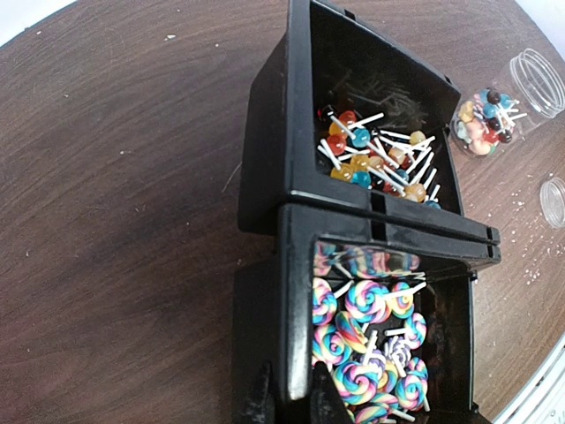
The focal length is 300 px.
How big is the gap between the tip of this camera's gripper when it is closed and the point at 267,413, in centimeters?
3.2

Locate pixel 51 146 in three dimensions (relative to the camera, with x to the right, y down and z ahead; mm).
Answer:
(-229, -72, 217)

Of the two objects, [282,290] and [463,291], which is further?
[463,291]

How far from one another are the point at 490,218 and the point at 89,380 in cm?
40.5

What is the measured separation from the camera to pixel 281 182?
0.282 ft

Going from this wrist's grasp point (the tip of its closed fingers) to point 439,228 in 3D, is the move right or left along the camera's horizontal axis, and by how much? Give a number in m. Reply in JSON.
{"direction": "right", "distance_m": 0.061}

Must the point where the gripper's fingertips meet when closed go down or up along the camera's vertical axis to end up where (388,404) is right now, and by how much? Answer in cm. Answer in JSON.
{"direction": "down", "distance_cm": 5.5}

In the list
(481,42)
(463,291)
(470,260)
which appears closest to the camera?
(470,260)

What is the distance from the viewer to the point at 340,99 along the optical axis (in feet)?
0.639

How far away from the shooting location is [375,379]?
149mm

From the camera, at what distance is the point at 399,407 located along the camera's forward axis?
0.496 ft

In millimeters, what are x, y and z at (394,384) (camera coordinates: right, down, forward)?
(64, 100, 156)

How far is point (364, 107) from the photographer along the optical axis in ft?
0.666

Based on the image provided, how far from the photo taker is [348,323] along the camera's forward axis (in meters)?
0.154

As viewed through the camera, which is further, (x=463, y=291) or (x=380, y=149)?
(x=380, y=149)

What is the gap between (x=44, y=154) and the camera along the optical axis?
215 millimetres

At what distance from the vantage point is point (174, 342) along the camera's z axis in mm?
201

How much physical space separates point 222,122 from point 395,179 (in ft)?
0.493

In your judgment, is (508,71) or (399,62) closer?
(399,62)

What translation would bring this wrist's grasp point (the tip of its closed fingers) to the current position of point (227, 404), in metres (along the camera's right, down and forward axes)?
(-0.049, 0.088, 0.103)

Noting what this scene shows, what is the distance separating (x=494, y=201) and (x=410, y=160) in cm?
13.8

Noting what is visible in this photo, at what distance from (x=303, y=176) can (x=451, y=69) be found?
0.344 metres

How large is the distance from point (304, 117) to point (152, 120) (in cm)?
19.8

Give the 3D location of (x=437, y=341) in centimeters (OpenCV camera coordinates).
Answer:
(10.8, 8.8, 18.7)

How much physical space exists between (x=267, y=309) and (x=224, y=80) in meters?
0.236

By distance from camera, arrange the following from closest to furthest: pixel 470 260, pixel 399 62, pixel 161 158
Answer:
pixel 470 260 → pixel 399 62 → pixel 161 158

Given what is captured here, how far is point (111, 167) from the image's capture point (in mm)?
222
